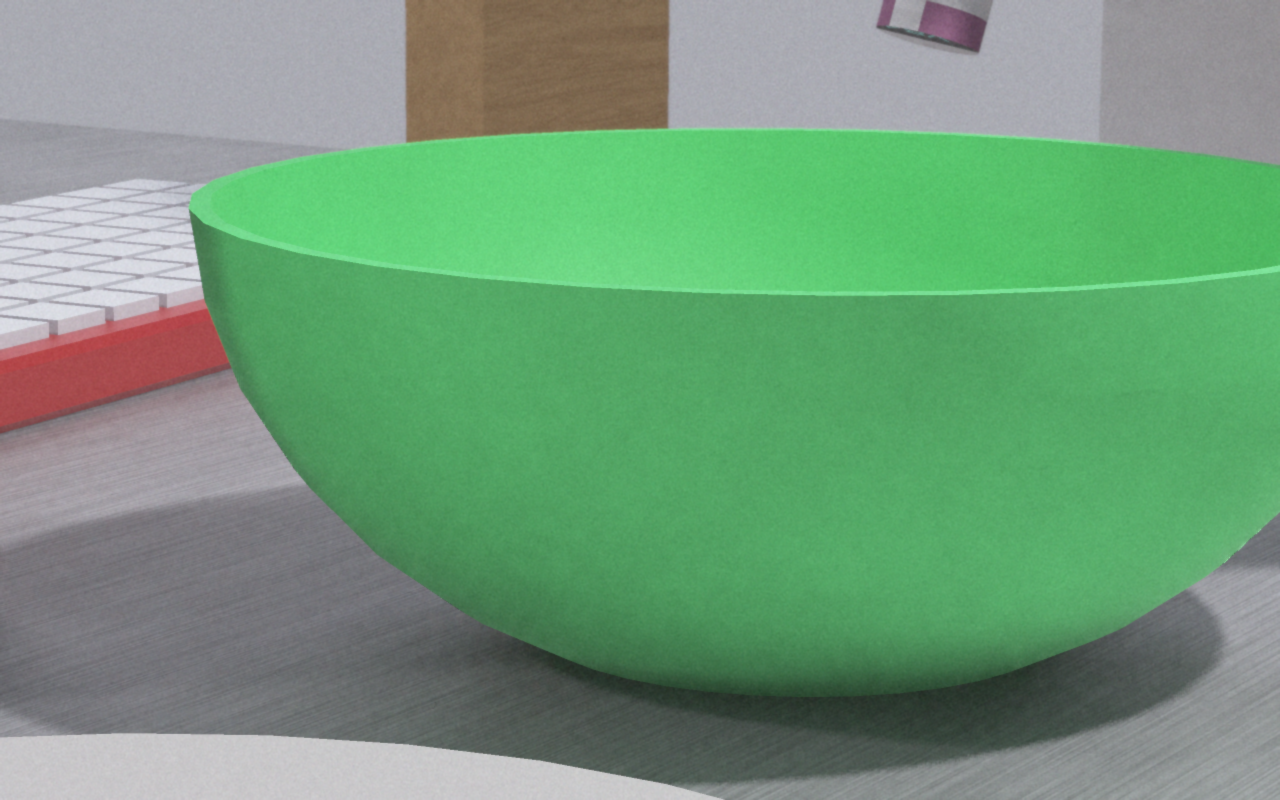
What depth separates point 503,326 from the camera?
18.05 inches

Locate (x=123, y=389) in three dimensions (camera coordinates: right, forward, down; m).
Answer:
(-0.103, 0.720, -0.002)

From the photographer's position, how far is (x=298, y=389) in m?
0.491

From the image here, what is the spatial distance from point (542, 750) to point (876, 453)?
64mm

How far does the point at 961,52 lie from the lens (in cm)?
102.0

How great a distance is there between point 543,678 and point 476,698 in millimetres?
14

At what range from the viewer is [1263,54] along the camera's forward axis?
5.234 metres

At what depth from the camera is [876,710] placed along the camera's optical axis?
0.503m

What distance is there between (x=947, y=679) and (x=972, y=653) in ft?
0.046

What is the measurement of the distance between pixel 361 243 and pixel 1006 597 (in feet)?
0.496

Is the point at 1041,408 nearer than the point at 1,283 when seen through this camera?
Yes

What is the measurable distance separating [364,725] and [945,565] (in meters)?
0.084

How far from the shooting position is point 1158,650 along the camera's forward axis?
0.536 meters

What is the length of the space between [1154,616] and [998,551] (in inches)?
3.66

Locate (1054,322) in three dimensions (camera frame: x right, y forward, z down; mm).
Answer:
(52, 452, -10)

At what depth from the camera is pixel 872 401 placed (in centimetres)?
45.2

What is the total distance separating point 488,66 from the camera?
337.0 cm

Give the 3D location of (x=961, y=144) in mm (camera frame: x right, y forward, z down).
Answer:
(55, 615, -44)

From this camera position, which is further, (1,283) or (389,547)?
(1,283)

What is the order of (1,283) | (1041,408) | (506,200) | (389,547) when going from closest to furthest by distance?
(1041,408)
(389,547)
(506,200)
(1,283)

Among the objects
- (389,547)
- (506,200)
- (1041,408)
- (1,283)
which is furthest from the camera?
(1,283)

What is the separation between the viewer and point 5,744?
42.5 cm
